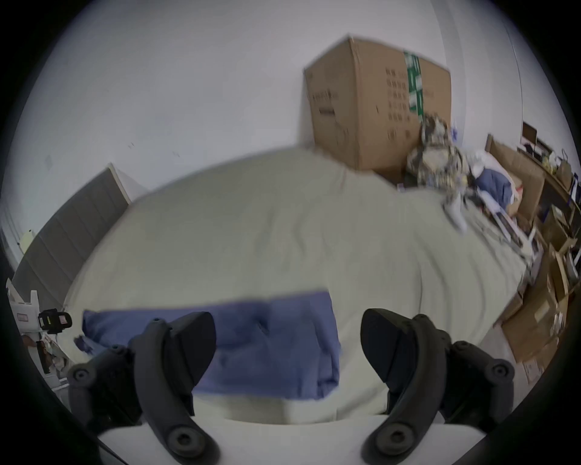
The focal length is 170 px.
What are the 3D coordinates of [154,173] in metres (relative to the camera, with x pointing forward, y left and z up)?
(0.935, 0.980, 0.427)

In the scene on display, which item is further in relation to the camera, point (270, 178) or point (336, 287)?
point (270, 178)

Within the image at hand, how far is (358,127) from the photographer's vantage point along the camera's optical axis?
1.585 feet

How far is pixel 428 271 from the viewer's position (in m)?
0.253

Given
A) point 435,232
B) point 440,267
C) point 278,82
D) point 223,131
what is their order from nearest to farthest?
point 440,267
point 435,232
point 278,82
point 223,131

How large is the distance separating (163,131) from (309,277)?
1.227 m

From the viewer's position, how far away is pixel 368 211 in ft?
1.337

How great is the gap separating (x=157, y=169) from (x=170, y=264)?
1005 mm

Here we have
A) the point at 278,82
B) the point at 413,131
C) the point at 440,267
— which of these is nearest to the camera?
the point at 440,267

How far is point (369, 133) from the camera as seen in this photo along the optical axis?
496 millimetres

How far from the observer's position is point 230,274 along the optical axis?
1.052 ft

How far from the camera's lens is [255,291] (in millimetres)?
288

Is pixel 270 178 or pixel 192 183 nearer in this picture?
pixel 270 178

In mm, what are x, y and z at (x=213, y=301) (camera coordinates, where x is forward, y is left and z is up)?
(277, 140, -125)

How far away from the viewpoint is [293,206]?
46.3 cm

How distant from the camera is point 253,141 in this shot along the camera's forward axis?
3.222ft

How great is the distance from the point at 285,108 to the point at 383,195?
0.838 meters

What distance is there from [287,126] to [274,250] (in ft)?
3.057

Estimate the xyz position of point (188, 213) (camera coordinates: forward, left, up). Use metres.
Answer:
(0.538, 0.362, 0.069)

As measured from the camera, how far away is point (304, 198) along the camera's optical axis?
49.0 centimetres

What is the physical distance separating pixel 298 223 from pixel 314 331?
0.820 feet

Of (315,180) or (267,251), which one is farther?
(315,180)

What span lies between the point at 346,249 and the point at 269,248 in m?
0.156
